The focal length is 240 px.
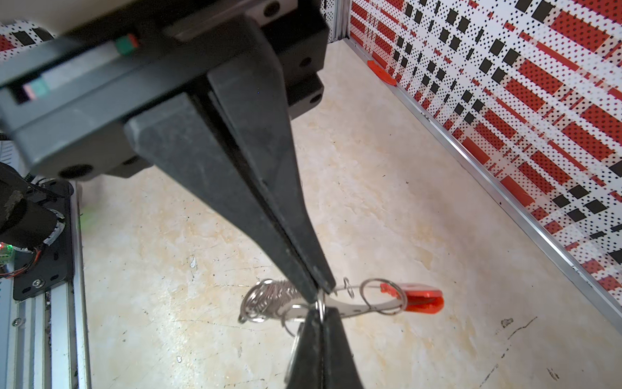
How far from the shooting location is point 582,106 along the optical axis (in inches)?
13.34

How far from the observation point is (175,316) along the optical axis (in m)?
0.36

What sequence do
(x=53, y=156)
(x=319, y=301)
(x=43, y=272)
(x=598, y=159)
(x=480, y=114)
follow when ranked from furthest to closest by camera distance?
(x=480, y=114) > (x=43, y=272) > (x=598, y=159) > (x=319, y=301) > (x=53, y=156)

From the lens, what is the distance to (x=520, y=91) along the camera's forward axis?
40.4 centimetres

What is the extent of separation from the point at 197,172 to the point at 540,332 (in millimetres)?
515

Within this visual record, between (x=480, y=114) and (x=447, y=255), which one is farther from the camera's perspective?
(x=480, y=114)

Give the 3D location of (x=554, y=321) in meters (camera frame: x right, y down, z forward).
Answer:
(0.382, 0.186, 0.352)

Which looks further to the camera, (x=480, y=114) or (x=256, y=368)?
(x=480, y=114)

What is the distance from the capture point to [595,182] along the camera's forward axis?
0.36 metres

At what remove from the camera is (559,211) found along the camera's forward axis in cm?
42.2

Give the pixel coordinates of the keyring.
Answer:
[322, 308]

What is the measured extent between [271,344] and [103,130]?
0.36m

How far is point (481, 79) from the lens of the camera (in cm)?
45.6

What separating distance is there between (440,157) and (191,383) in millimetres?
570

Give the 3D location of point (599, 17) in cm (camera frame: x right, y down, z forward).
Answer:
(37.7, -21.7, 29.0)

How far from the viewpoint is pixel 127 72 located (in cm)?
6.4

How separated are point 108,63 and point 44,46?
15 mm

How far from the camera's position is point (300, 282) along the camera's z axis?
0.289 feet
